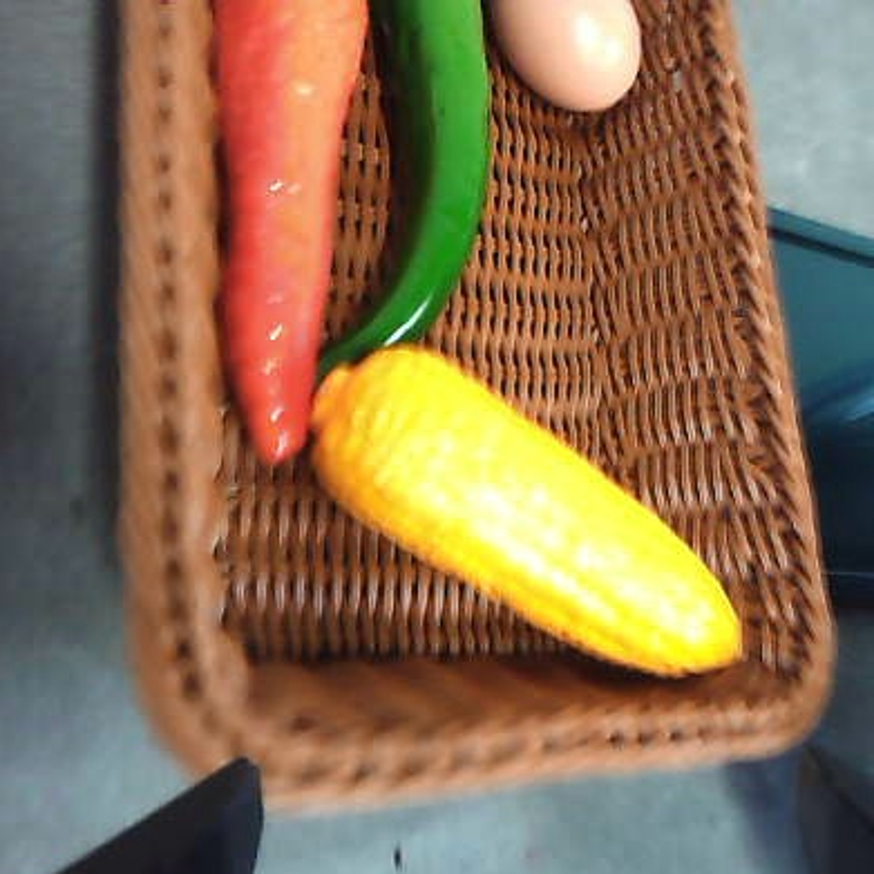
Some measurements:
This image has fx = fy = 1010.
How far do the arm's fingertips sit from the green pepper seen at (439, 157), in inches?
approx 8.8 in
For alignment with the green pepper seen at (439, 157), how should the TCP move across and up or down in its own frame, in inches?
The alignment correction needed for the green pepper seen at (439, 157) in the gripper frame is 1.1 in left and 2.8 in up.
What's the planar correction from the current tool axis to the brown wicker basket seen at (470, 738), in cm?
The in-plane displacement from the gripper axis to the brown wicker basket seen at (470, 738) amounts to 1.5 cm left and 5.3 cm down.
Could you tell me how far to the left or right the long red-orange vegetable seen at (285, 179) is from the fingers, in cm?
6.6 cm left or so.
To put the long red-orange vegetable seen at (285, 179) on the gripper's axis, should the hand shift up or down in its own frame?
In the gripper's own frame, the vertical direction toward the long red-orange vegetable seen at (285, 179) is up.
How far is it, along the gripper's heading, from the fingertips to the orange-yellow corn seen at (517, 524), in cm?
14.2 cm along the approach axis.
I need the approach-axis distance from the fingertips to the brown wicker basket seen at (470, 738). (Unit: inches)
The brown wicker basket seen at (470, 738): 3.8 in.
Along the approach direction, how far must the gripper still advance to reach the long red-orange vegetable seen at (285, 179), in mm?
About 177 mm, forward only.
